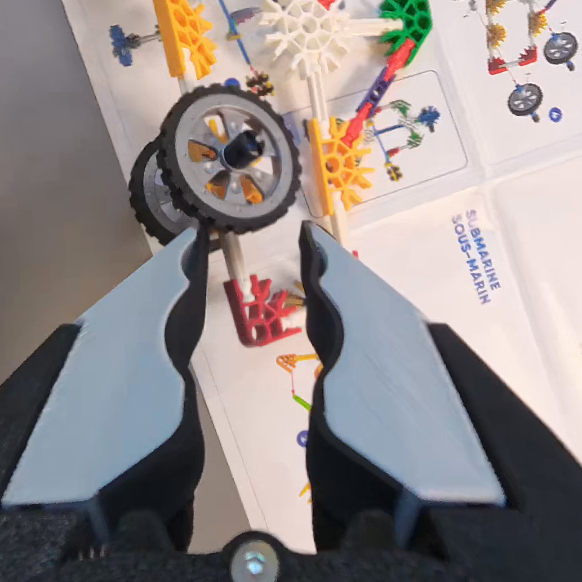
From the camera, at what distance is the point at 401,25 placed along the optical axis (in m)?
0.188

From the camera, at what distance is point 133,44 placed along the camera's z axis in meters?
0.171

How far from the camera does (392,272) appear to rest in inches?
7.74

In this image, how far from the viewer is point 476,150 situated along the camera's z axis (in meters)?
0.204

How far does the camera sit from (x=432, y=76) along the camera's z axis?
7.83 inches

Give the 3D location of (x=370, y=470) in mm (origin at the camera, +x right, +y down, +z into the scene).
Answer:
(11, 26, 68)

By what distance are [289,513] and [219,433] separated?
0.044 meters

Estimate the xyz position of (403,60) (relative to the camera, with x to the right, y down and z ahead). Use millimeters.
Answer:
(46, -97, 189)

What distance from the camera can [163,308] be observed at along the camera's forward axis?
96 mm

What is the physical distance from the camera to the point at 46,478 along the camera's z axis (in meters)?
0.063

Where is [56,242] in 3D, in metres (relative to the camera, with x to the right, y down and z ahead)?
(-0.090, -0.019, 0.167)

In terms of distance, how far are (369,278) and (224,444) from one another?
107 mm

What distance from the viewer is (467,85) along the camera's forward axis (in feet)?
0.664

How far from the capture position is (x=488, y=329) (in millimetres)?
206

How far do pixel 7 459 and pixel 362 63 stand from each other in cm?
19.0
